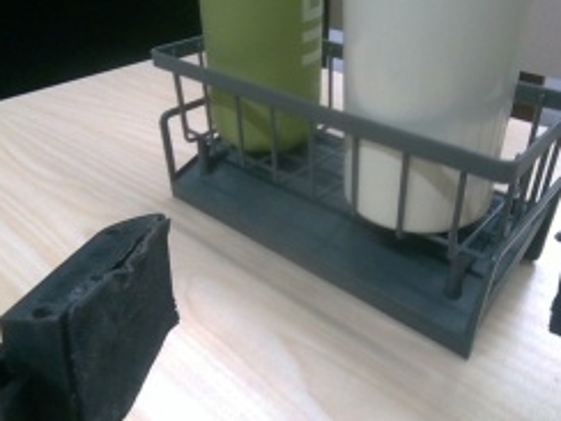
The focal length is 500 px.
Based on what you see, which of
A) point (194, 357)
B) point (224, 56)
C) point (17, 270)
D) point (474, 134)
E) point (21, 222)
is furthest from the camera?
point (21, 222)

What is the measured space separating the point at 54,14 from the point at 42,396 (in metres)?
0.846

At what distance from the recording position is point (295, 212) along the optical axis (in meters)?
0.307

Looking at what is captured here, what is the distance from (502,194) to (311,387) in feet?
0.479

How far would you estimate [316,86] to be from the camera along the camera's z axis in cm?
29.9

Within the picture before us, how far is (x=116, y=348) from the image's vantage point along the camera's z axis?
0.079 meters

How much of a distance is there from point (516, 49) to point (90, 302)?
18.8cm

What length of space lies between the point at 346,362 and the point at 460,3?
0.163m

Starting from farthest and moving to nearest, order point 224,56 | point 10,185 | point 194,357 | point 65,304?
point 10,185 > point 224,56 > point 194,357 > point 65,304

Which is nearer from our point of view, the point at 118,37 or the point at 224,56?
the point at 224,56

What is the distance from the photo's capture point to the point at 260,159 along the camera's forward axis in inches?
12.41

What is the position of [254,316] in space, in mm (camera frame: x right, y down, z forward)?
(-13, 55, 265)

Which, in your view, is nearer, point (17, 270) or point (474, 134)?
point (474, 134)

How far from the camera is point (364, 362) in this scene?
0.236m

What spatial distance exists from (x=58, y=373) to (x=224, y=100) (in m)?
0.250

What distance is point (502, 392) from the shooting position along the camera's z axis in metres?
0.218

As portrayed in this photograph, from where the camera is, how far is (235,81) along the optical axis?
0.267m

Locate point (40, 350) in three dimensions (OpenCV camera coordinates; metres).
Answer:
(-0.031, 0.018, 0.066)

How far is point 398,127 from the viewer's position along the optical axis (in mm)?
210

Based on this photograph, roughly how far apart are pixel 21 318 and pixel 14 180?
1.218ft

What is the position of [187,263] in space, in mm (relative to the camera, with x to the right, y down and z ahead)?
(-55, 31, 304)

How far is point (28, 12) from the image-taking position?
0.761 meters
